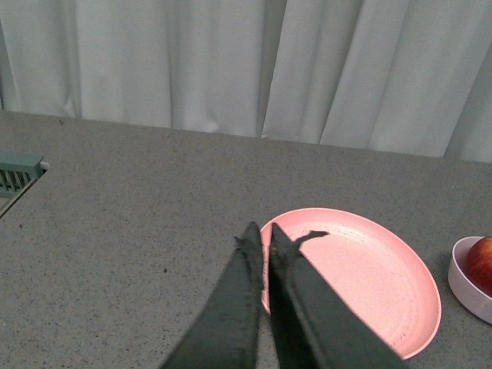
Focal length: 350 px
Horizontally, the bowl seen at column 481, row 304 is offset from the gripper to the right.
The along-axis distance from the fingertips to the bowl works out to 7.4 inches.
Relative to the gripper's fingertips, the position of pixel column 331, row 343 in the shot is lower.
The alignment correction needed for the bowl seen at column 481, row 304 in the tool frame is 11.3 inches to the right and 10.5 inches down.
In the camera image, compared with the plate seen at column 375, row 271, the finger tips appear higher.
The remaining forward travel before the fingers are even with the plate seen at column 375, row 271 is 9.8 inches.
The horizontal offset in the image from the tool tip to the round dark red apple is 11.7 inches to the right.
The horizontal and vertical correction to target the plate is 7.3 inches to the right and 10.9 inches down.
